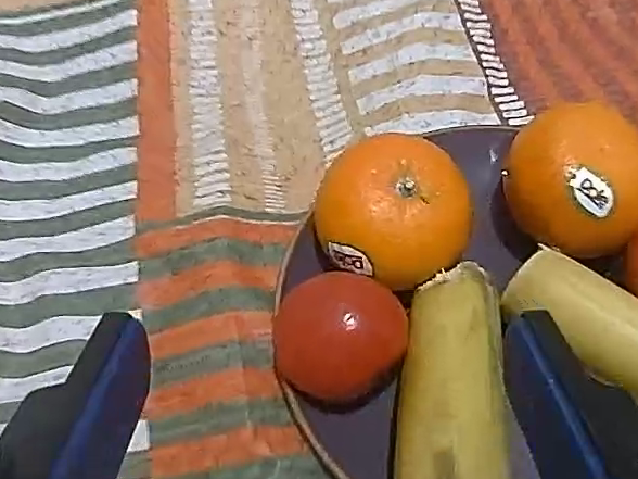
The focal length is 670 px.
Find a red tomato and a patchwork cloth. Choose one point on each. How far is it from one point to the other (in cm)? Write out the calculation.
Red tomato: pixel (336, 326), depth: about 21.8 cm
Patchwork cloth: pixel (101, 72), depth: about 36.2 cm
Offset across the image: about 16.8 cm
Depth offset = 36.2 - 21.8 = 14.4 cm
Distance = sqrt(offset across the image^2 + depth offset^2) = sqrt(16.8^2 + 14.4^2) = 22.1 cm
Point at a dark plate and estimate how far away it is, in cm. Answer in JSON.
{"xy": [348, 439], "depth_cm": 22.2}
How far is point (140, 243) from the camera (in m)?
0.288
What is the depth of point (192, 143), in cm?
33.4
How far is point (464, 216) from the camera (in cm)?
25.7
